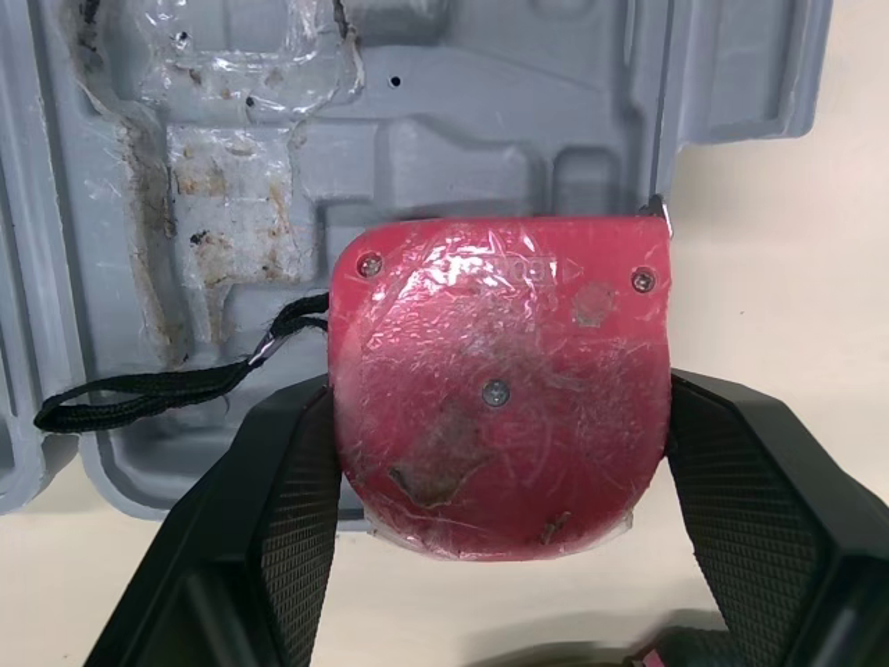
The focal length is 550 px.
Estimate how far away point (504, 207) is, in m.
0.108
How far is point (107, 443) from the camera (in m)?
0.118
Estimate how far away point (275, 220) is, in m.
0.116
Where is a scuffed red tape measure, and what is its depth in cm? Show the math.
Pixel: (502, 357)
Endpoints: (498, 220), (503, 559)
Size in the image = sqrt((503 - 498)**2 + (559 - 220)**2) = 339 px
Physical size ~ 5.6 cm
Depth = focal length * physical size / size in the image = 550 * 5.6 / 339 = 9.1 cm
